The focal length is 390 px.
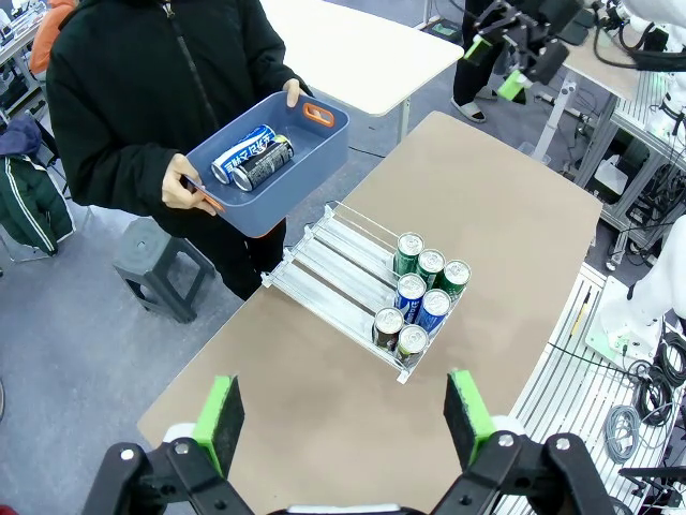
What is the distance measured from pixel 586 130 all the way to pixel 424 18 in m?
1.735

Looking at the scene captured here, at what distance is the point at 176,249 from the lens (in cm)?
155.4

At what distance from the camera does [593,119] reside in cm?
240.0

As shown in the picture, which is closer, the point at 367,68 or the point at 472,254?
the point at 472,254

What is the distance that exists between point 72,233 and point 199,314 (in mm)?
1159

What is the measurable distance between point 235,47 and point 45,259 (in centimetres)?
218.3

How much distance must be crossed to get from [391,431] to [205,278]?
1442 mm

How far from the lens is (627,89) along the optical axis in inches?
49.68

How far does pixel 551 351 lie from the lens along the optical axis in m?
0.877

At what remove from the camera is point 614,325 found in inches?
32.97

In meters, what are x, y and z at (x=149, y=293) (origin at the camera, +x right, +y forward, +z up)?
(-0.997, 1.796, -0.173)

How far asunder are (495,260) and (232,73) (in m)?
0.723

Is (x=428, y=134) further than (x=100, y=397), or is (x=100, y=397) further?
(x=100, y=397)

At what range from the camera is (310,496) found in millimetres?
633

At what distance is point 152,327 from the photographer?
1.749 meters

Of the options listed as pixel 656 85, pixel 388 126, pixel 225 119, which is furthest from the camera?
pixel 388 126

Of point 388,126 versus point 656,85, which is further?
point 388,126

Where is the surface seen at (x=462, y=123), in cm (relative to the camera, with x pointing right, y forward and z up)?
(36.1, 109.6, 41.4)

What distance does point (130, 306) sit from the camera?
1803 mm

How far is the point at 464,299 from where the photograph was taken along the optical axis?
818 mm

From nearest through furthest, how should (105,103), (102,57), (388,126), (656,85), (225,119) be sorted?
(102,57) < (105,103) < (225,119) < (656,85) < (388,126)

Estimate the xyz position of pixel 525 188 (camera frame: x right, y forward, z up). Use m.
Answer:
(0.497, 0.968, 0.195)

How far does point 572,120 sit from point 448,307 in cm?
259.8
